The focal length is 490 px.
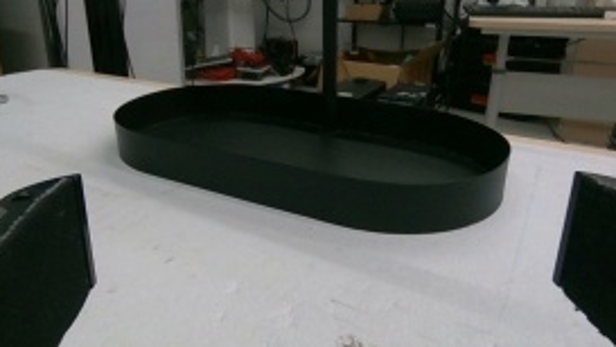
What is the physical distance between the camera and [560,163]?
0.373 m

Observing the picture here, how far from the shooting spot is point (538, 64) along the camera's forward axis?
7.781 feet

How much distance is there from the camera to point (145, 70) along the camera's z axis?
104.98 inches

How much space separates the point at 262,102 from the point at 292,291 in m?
0.265

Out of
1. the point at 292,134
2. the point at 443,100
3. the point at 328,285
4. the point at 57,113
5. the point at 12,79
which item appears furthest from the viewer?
the point at 443,100

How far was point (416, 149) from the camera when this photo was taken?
39.2 cm

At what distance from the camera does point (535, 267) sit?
24.6 cm

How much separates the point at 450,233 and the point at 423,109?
0.485 feet

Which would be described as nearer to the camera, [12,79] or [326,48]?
[326,48]

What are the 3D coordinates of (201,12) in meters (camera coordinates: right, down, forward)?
(-0.705, -1.069, 3.197)

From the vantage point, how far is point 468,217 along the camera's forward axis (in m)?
0.278

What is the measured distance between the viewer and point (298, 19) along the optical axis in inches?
140.63

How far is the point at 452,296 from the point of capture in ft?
0.731

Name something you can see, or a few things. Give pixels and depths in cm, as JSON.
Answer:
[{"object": "black oval tray", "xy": [312, 192], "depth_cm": 27.8}]

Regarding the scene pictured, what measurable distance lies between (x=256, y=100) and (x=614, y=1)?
1.468 m

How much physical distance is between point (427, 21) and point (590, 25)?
1820mm

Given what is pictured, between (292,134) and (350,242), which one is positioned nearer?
(350,242)

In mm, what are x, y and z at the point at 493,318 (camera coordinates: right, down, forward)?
(77, 61, 210)
